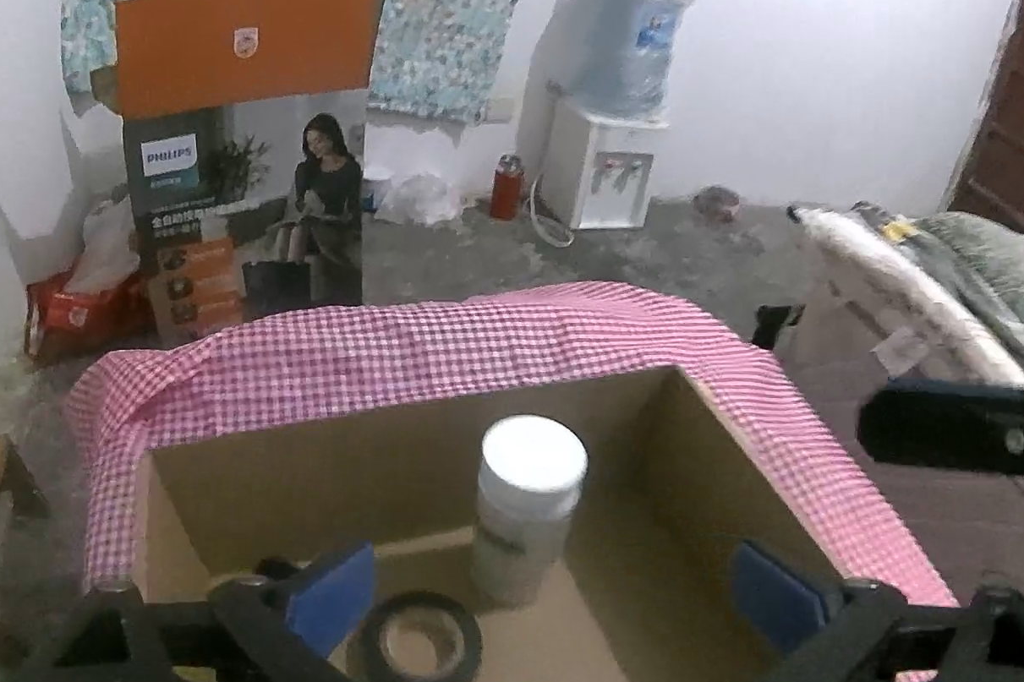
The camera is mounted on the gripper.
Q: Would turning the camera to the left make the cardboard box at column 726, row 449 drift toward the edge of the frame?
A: yes
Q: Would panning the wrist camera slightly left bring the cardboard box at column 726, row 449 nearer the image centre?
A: no
